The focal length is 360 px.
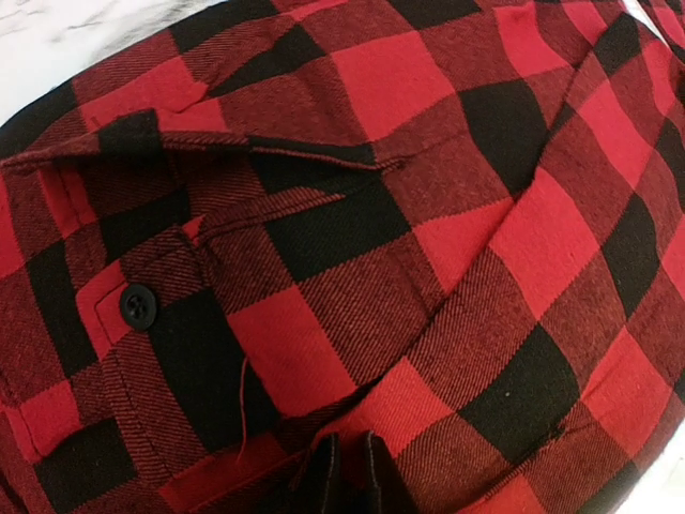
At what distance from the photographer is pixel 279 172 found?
0.096m

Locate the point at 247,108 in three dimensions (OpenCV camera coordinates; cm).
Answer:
(-3.0, -4.6, 9.8)

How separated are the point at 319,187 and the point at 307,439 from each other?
2.67 inches

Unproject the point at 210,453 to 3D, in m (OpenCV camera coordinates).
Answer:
(-0.038, 0.051, 0.084)

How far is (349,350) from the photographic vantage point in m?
0.090

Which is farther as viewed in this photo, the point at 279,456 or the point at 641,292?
the point at 641,292

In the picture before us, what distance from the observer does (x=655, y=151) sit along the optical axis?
0.124 metres

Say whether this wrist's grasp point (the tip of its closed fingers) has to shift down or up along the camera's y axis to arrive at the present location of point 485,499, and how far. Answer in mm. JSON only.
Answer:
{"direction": "down", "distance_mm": 20}

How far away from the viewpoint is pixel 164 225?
0.090 meters

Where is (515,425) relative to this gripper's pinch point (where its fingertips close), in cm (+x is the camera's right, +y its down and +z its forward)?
(4.9, -0.4, 0.1)

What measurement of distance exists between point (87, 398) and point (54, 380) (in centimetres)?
1.3

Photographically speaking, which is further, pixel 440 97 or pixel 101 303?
pixel 440 97

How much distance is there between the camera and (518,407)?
0.095 metres

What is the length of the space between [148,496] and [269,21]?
15.7cm

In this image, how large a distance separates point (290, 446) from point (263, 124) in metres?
0.089

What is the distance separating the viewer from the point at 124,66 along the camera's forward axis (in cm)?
9.3

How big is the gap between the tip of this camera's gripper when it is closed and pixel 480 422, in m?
0.038

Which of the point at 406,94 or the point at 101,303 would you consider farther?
the point at 406,94

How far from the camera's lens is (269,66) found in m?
0.103

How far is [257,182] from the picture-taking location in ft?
0.311

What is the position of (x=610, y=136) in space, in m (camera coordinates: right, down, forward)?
(0.111, -0.054, 0.119)

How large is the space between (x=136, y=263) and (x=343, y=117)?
2.86 inches

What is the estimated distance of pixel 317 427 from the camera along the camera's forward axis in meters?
0.089

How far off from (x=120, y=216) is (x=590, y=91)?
0.187 meters

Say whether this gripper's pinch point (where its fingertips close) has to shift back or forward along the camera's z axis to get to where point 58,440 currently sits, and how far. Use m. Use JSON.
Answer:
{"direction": "back", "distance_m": 0.017}
